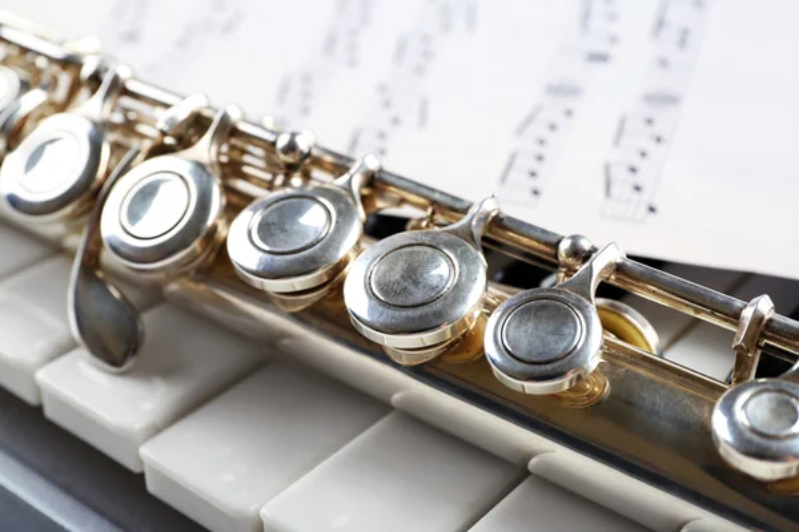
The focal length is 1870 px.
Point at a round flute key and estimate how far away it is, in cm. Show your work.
Pixel: (301, 233)
Opposite edges: (237, 273), (378, 168)
Span in pixels = √((378 − 237)² + (273 − 168)²) = 176 px
Physical span ≈ 2.3 cm
Distance from the camera = focal length × physical span ÷ span in pixels = 1870 × 2.3 ÷ 176 = 24.4 cm
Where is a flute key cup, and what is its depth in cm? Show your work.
Pixel: (421, 287)
Opposite edges: (366, 337), (498, 209)
Span in pixels = √((498 − 366)² + (337 − 209)²) = 184 px
Physical span ≈ 2.3 cm
Distance from the camera = focal length × physical span ÷ span in pixels = 1870 × 2.3 ÷ 184 = 23.4 cm
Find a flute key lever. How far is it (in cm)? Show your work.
Pixel: (92, 283)
Opposite edges: (92, 361), (183, 100)
Span in pixels = √((183 − 92)² + (361 − 100)²) = 276 px
Physical span ≈ 3.8 cm
Distance from the camera = focal length × physical span ÷ span in pixels = 1870 × 3.8 ÷ 276 = 25.7 cm
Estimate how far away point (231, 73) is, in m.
0.319
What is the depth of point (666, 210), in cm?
26.5
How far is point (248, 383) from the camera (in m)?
0.257
